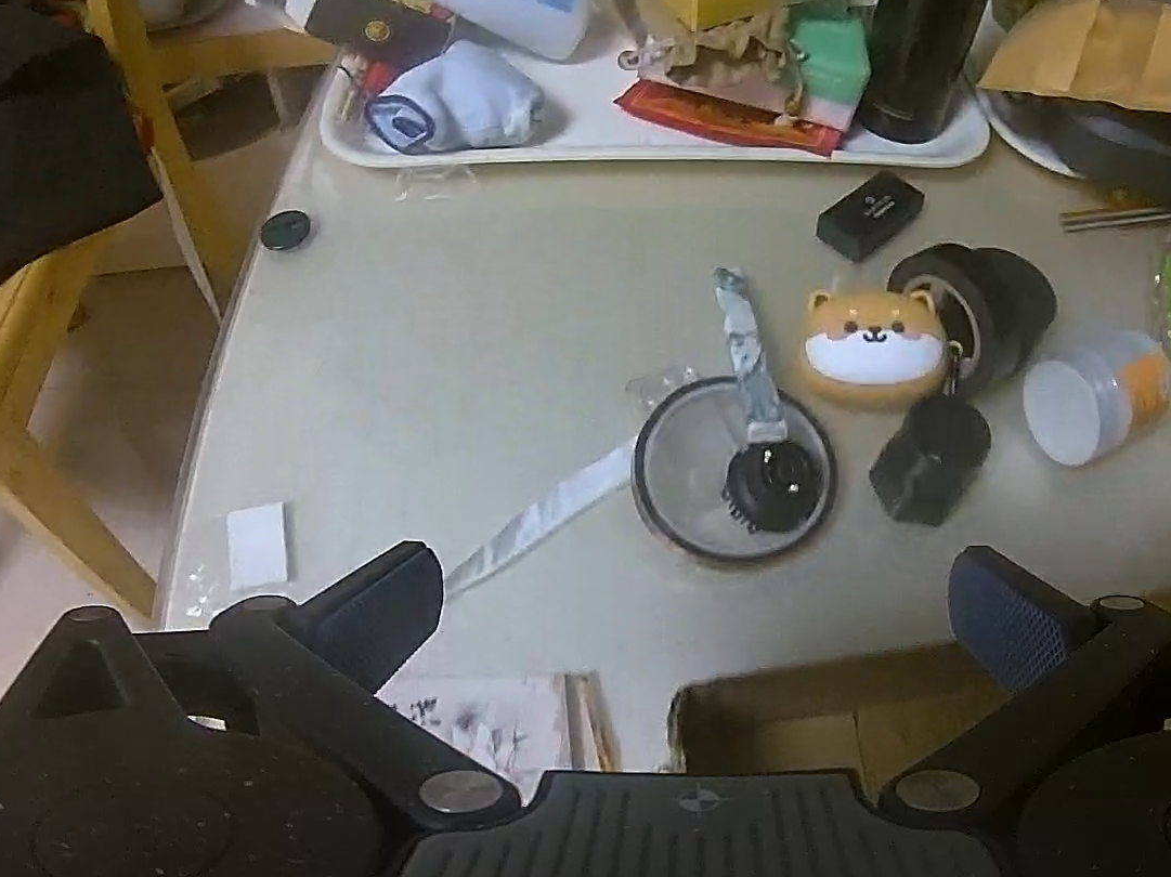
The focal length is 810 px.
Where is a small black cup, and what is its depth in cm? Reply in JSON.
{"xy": [929, 462], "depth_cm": 31.0}
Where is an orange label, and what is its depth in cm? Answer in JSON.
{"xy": [1145, 383], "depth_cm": 33.7}
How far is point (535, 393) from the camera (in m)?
0.364
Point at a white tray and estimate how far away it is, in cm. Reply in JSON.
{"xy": [922, 152], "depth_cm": 48.3}
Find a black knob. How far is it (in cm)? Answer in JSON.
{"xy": [732, 476], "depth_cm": 33.2}
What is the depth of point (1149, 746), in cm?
6.0
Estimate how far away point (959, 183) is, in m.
0.485
